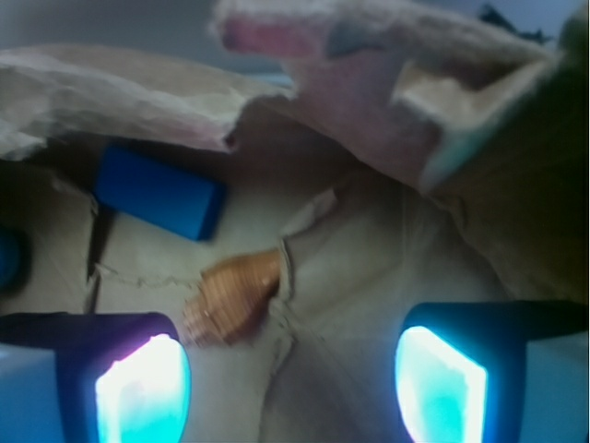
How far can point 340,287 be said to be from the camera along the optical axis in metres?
0.140

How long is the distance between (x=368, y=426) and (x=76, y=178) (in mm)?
202

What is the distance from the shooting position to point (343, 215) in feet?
0.450

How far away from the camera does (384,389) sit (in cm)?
13.5

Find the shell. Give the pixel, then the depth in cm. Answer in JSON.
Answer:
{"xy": [230, 298], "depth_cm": 12.6}

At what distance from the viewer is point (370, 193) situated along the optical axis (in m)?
0.136

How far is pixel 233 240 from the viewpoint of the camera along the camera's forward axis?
0.154 metres

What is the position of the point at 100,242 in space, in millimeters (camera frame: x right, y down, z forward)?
(-100, 9, 165)

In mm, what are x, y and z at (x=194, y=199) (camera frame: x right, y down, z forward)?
(-41, -12, 142)

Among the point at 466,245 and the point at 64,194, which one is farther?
the point at 64,194

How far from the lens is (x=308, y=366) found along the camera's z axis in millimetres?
142

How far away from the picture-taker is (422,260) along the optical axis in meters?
0.131

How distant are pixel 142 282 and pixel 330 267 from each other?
3.93 inches

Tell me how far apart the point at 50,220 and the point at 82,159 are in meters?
0.040

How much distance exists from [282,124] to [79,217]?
0.390 ft

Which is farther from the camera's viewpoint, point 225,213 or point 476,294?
point 225,213

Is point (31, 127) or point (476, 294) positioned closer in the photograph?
point (476, 294)

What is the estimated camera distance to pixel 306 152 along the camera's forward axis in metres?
0.147
